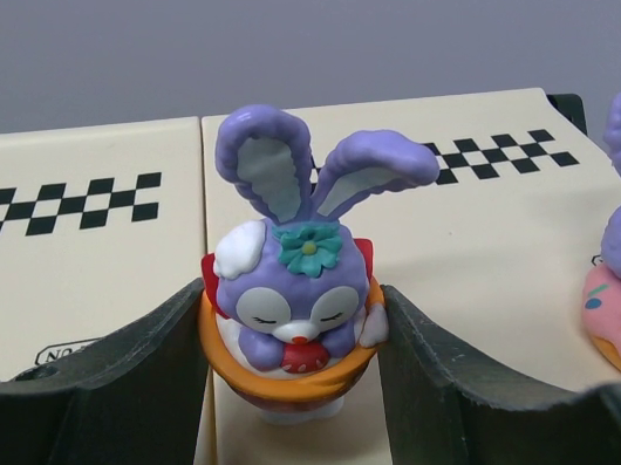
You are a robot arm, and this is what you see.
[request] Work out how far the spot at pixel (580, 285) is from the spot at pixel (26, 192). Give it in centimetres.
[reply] 26.7 centimetres
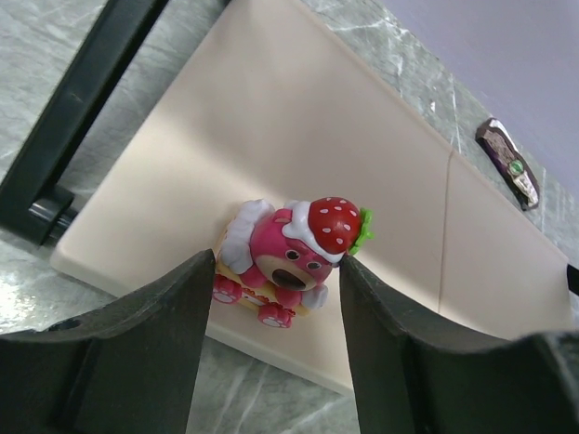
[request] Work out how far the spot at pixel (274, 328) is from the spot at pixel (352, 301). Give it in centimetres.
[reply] 7.5 centimetres
